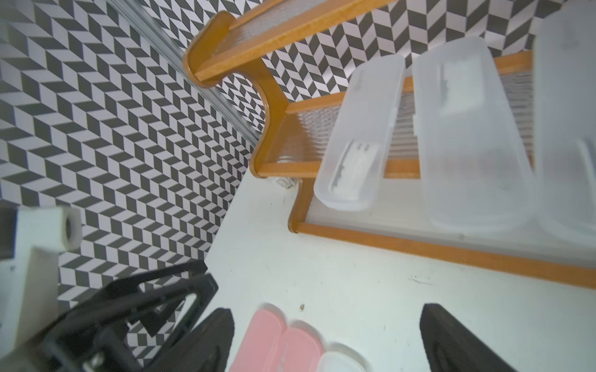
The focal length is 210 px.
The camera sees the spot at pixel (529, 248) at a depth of 10 inches.
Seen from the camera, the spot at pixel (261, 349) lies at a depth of 14 inches.
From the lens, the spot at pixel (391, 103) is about 10 inches away.
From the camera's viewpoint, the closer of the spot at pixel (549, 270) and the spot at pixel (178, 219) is the spot at pixel (549, 270).
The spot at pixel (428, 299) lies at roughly 11 inches from the camera.
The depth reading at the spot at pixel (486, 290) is 10 inches.
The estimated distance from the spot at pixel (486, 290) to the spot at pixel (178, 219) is 25 inches.
